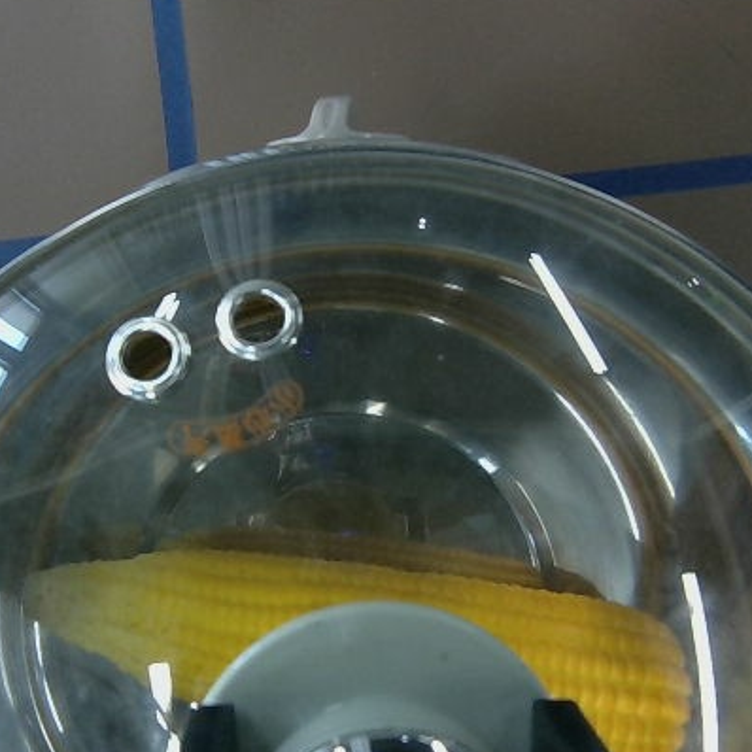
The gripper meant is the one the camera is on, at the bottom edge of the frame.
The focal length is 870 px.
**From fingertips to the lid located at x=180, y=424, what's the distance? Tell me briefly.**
roughly 10.7 cm

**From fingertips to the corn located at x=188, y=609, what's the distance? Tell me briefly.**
roughly 8.5 cm

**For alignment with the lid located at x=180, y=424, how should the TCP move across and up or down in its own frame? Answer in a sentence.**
Go 4.9 cm to the left and 5.2 cm up.

